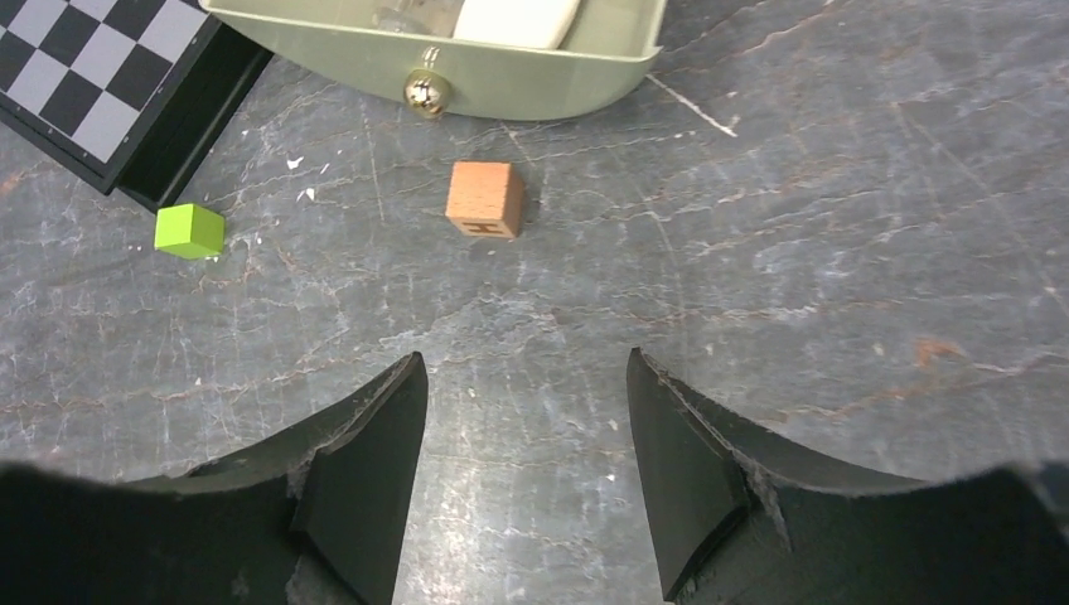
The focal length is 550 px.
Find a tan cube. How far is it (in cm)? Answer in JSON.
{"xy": [484, 208], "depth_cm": 26.5}
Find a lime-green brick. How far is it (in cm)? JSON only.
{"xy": [187, 223], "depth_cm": 31.1}
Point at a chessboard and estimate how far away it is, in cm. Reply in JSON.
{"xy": [127, 72], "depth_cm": 32.7}
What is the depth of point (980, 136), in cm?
25.0
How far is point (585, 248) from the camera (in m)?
0.281
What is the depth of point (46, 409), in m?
0.337
